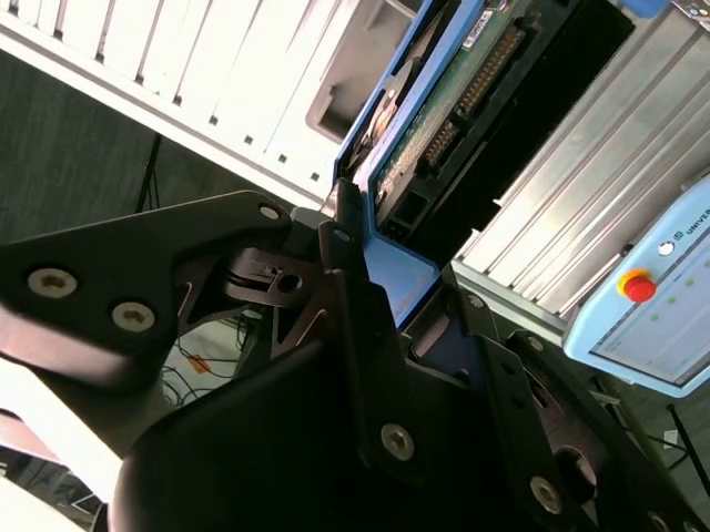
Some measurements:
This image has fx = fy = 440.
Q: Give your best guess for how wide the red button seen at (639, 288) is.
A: 2.8 centimeters
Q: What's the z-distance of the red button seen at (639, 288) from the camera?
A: 47.3 centimeters
